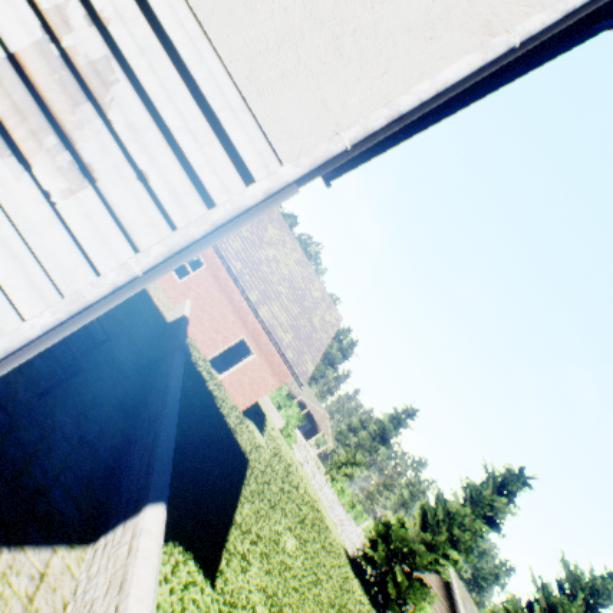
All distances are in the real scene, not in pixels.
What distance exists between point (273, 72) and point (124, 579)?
452cm

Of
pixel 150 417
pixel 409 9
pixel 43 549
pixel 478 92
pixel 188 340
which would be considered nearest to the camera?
pixel 409 9

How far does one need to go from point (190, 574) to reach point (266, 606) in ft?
12.1

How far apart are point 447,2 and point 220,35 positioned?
53.1 inches

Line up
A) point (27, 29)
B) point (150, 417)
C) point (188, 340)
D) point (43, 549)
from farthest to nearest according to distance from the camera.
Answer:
point (188, 340), point (150, 417), point (43, 549), point (27, 29)

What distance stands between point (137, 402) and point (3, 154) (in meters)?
7.95

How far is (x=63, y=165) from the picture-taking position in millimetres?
2253

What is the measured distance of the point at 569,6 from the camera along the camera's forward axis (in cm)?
263

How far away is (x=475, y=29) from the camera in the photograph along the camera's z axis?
265 cm

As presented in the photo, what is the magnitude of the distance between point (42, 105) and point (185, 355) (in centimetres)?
1065

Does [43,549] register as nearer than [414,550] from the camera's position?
Yes

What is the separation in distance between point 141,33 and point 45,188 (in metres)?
0.96

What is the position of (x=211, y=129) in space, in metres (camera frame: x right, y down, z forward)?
(-0.53, -0.97, 2.40)

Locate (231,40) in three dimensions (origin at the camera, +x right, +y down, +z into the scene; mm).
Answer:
(-412, -1452, 2346)

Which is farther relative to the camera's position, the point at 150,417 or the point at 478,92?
the point at 478,92

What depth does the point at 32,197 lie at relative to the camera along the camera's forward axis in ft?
7.35

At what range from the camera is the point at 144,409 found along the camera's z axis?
8.94 metres

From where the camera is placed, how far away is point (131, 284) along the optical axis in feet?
7.92

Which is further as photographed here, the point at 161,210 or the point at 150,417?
the point at 150,417

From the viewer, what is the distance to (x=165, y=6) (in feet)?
7.35

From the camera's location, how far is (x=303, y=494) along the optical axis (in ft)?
90.8

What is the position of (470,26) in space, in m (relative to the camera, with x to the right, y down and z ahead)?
(0.96, -1.66, 2.64)

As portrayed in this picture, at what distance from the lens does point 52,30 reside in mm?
2135
